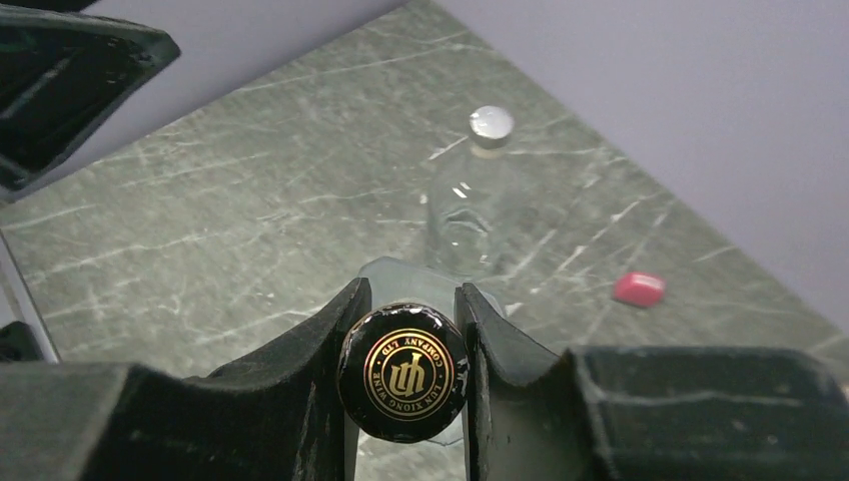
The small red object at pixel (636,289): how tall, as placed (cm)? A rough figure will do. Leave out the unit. 5
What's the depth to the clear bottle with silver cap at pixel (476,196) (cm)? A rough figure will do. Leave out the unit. 39
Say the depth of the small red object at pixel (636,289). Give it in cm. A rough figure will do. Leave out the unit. 48
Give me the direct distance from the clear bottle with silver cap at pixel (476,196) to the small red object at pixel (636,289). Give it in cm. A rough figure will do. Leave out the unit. 23
